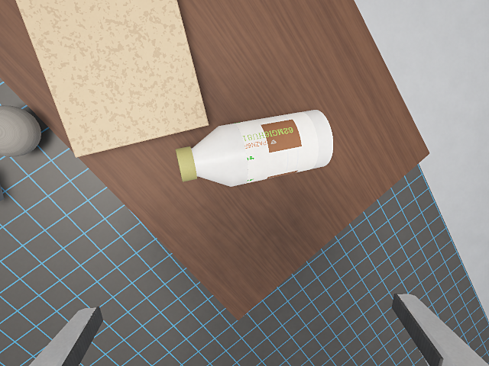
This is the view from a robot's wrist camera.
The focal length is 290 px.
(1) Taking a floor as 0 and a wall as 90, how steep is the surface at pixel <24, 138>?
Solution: 51 degrees
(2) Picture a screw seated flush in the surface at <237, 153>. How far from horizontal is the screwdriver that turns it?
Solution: 81 degrees
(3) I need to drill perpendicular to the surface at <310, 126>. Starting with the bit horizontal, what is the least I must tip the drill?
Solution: 56 degrees
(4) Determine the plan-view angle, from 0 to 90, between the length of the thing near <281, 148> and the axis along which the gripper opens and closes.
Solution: 7 degrees
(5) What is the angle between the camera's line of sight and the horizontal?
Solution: 71 degrees
